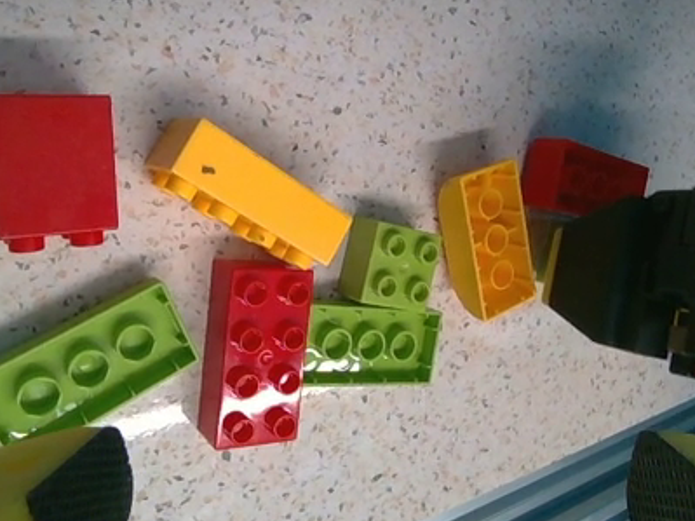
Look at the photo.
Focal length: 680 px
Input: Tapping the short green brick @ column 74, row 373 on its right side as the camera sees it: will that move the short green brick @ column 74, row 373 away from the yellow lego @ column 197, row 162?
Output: yes
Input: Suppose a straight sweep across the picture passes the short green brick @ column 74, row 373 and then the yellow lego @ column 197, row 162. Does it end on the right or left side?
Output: right
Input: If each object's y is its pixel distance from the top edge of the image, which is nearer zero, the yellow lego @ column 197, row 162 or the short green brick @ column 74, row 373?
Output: the yellow lego
